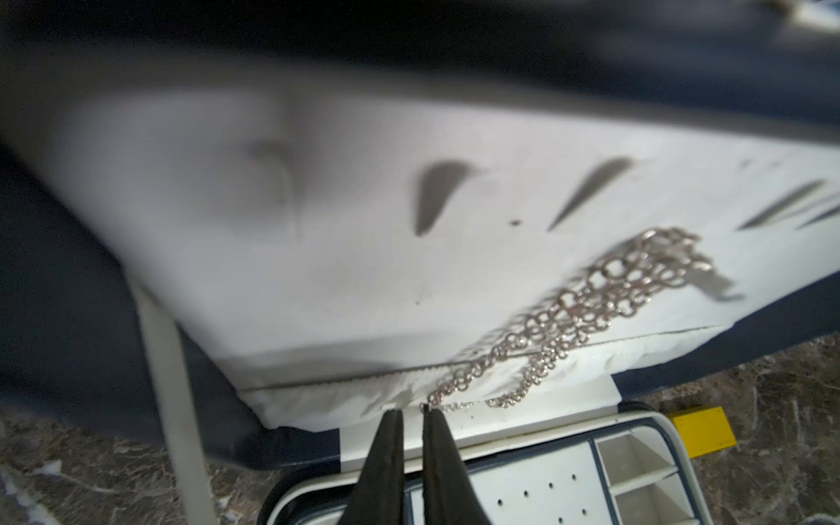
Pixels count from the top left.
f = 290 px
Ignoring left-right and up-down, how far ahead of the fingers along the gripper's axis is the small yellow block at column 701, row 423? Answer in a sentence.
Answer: The small yellow block at column 701, row 423 is 10.1 centimetres ahead.
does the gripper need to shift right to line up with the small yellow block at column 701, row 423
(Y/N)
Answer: Y.
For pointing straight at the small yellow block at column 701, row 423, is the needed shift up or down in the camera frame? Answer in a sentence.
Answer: It has to go down to point at the small yellow block at column 701, row 423.
